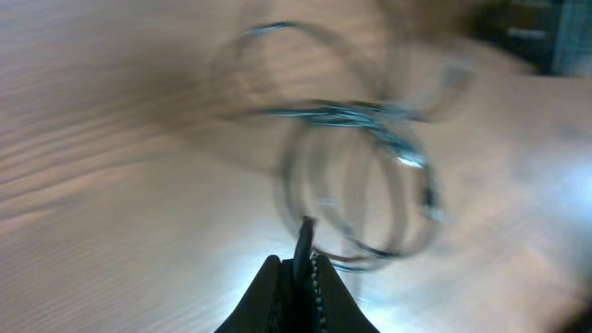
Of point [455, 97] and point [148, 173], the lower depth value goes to point [148, 173].
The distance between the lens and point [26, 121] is twenty-seven centimetres.
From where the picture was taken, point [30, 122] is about twenty-seven centimetres away.
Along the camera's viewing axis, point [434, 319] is thirty-one centimetres out.
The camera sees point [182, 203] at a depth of twenty-nine centimetres.
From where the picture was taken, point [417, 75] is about thirty-five centimetres away.
